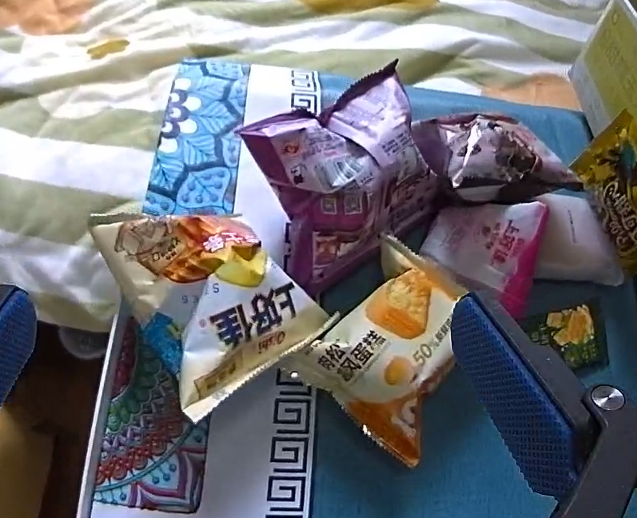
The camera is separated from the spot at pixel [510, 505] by 290mm.
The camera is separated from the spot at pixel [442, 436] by 310mm.
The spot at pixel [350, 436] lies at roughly 304mm from the camera.
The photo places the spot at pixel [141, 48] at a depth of 664mm.
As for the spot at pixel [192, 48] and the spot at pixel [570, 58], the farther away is the spot at pixel [570, 58].
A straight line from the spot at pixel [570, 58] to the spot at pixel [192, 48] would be 690mm long.
